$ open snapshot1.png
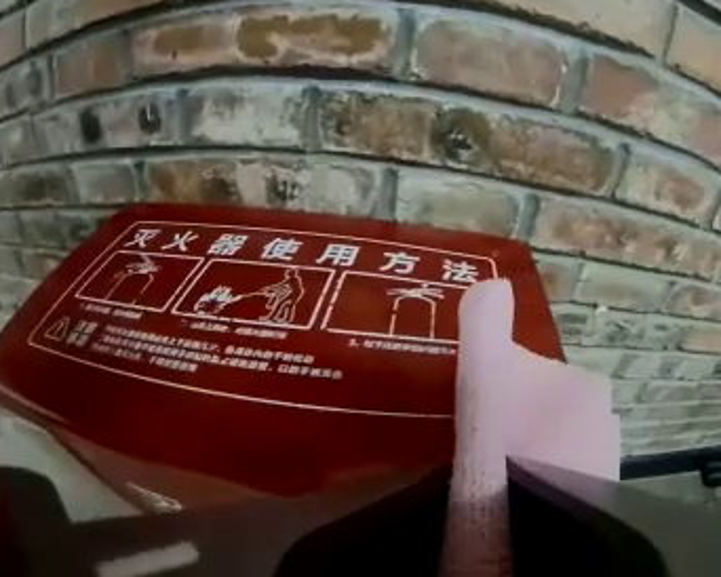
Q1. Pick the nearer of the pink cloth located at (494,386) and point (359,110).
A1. the pink cloth located at (494,386)

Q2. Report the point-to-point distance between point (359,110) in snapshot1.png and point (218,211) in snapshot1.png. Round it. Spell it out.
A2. thirteen centimetres

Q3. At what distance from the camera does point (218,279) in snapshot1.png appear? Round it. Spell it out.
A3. twenty centimetres

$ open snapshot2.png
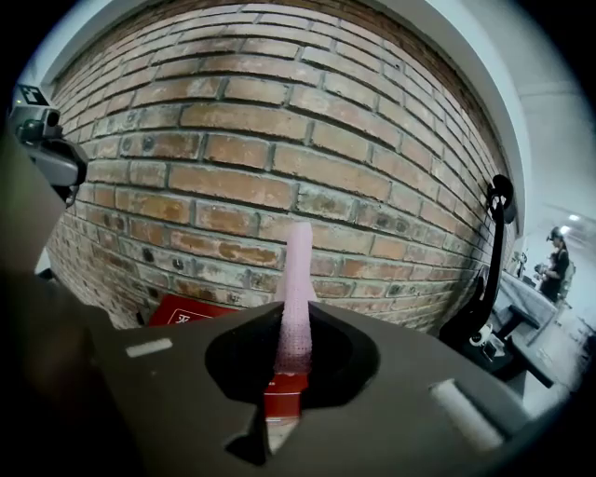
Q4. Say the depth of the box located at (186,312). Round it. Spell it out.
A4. twenty-two centimetres

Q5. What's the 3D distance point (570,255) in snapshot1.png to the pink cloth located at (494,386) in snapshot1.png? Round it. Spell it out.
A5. twenty-two centimetres

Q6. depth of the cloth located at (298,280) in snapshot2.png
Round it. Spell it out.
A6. nine centimetres

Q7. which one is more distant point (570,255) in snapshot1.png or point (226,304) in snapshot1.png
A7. point (570,255) in snapshot1.png

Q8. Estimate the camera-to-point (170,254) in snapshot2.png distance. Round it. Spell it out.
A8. twenty-four centimetres

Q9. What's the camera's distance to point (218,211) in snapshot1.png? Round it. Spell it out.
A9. twenty-seven centimetres

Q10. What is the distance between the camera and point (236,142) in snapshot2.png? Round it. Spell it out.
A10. twenty centimetres

